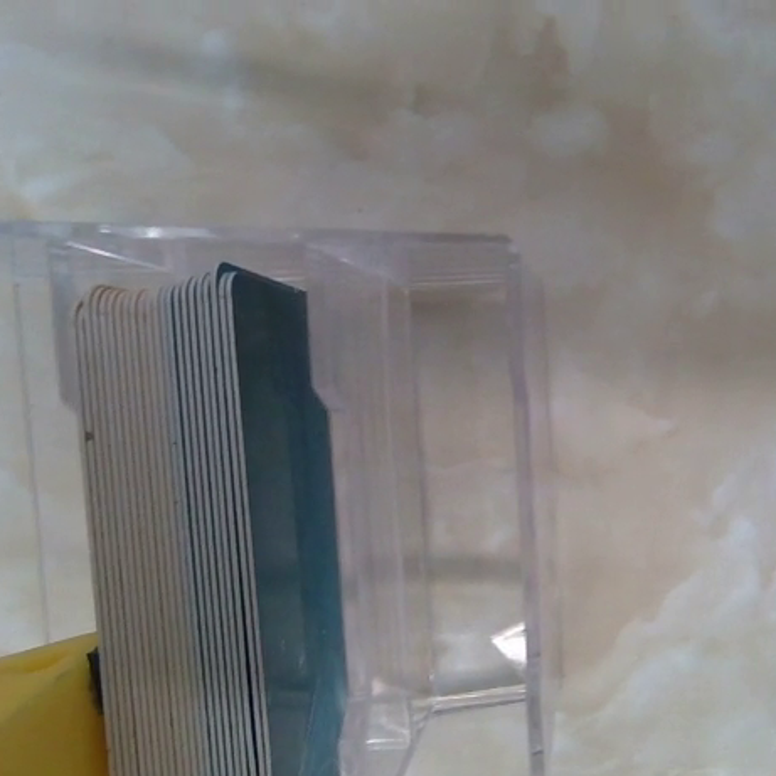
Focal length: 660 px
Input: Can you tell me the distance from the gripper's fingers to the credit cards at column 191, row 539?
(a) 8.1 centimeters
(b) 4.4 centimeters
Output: (b)
